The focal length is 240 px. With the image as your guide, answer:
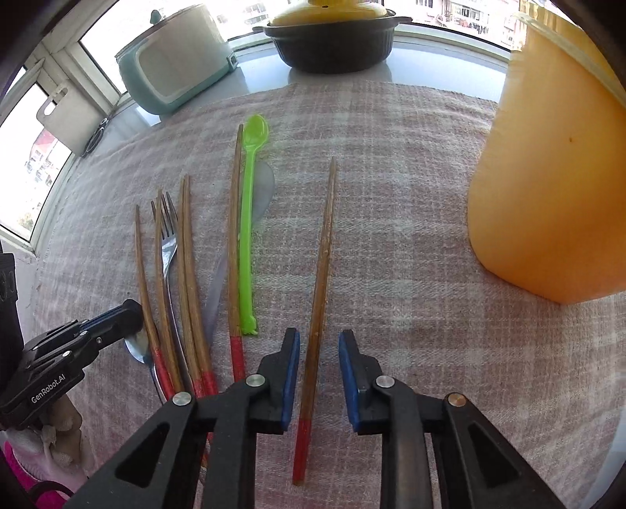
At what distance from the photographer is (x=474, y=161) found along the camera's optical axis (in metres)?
0.148

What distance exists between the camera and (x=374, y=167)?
15.9cm

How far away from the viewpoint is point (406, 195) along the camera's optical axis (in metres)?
0.148

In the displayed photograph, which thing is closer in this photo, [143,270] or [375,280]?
[375,280]

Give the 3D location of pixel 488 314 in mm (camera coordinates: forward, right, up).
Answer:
(116, 104, -25)

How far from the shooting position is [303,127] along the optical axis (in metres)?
0.184

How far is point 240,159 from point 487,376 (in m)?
0.230

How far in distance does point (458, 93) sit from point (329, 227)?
23.0cm

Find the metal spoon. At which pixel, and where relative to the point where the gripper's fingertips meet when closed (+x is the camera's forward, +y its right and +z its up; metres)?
[137, 347], offset (0.012, -0.138, -0.020)

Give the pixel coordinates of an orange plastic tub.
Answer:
[548,176]

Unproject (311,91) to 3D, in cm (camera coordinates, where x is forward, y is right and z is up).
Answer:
(20.1, -0.4, 19.1)

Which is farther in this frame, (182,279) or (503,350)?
(182,279)

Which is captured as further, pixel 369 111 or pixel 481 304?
pixel 369 111

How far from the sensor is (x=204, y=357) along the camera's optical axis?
0.429 ft

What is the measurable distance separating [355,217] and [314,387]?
10.5cm

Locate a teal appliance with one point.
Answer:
(172, 67)

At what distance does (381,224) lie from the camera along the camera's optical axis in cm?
14.5

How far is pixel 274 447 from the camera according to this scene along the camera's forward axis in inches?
4.52

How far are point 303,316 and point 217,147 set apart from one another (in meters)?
0.181

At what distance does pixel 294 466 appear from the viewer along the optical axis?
0.108 m
